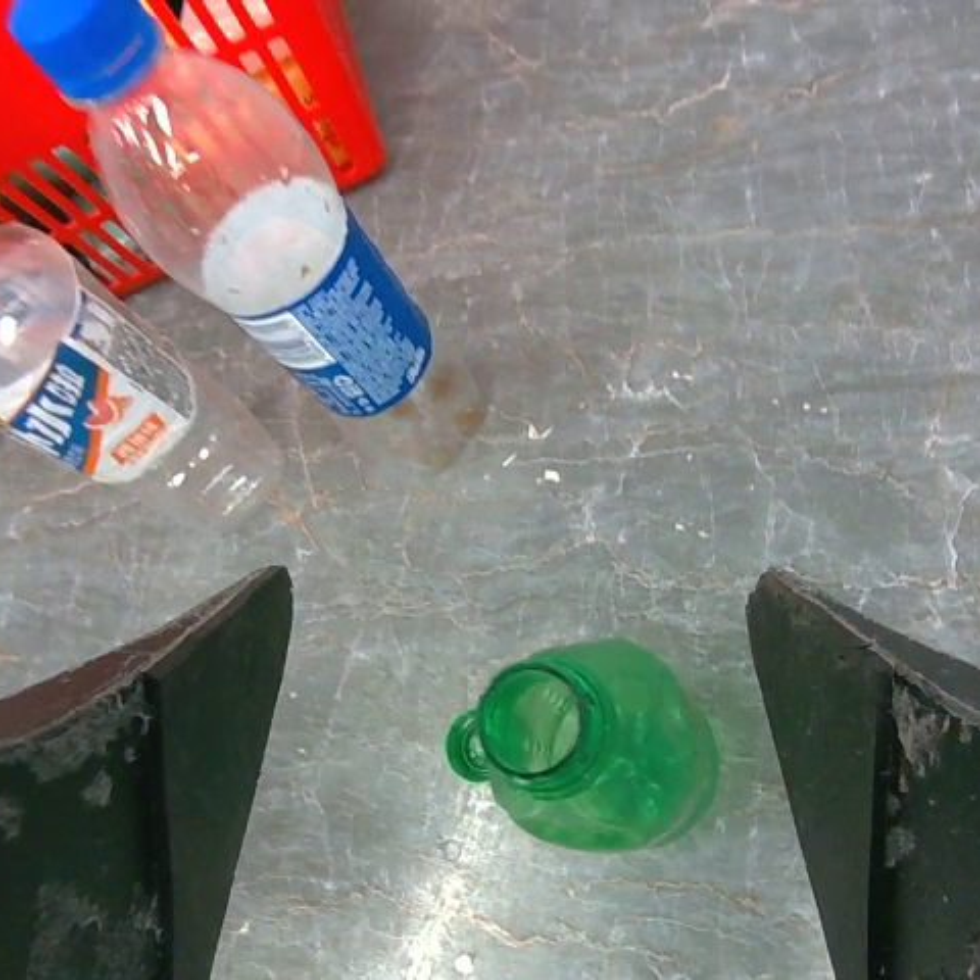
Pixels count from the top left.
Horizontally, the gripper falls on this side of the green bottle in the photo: left
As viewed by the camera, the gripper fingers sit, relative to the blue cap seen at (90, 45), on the right.
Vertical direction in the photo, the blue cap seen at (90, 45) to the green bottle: down.
